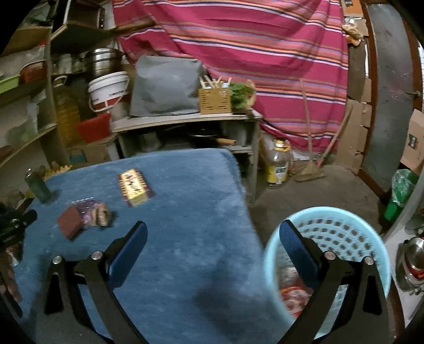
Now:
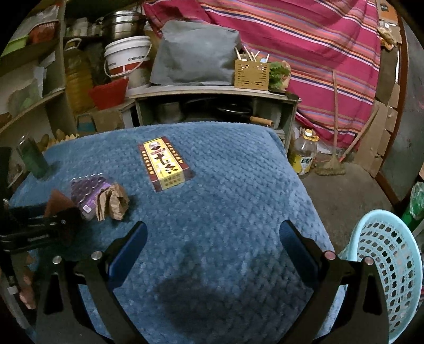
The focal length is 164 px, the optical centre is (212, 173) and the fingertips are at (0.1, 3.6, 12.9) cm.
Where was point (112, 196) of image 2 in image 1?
[100, 211]
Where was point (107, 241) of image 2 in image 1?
[97, 244]
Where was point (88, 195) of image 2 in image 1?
[85, 212]
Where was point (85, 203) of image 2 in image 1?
[82, 218]
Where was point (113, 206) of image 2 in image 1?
[100, 217]
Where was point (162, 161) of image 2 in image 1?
[132, 186]
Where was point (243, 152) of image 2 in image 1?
[191, 174]
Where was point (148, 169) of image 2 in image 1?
[123, 192]
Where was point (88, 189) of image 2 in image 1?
[84, 209]
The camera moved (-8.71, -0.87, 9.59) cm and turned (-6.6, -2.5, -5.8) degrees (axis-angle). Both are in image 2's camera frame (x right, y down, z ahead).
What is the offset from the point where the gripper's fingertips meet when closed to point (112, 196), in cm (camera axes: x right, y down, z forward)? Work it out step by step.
Same point in image 1: (100, 211)
Lens distortion: too large to triangulate
Estimated depth ≈ 17.6 cm
Right of the camera ≈ -12.5 cm
Down from the camera ≈ 2.9 cm
Offset = (right, down, depth) - fingertips = (-12.5, 2.9, 17.6) - (0.1, 3.6, 12.9) = (-12.6, -0.7, 4.7) cm
If I closed now, would that point be between the fingertips? no
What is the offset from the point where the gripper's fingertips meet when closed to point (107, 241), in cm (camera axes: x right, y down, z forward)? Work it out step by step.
Same point in image 1: (97, 244)
Lens distortion: too large to triangulate
Estimated depth ≈ 15.8 cm
Right of the camera ≈ -13.0 cm
Down from the camera ≈ 8.3 cm
Offset = (right, down, depth) - fingertips = (-13.0, 8.3, 15.8) - (0.1, 3.6, 12.9) = (-13.1, 4.7, 2.9) cm
If I closed now, would that point be between the fingertips? no
